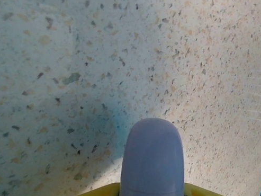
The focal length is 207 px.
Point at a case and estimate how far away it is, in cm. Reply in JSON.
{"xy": [151, 160], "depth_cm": 6.7}
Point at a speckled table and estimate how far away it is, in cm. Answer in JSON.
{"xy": [57, 70], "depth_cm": 7.7}
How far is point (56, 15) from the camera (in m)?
0.07
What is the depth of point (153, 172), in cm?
6.6
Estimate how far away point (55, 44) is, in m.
0.07
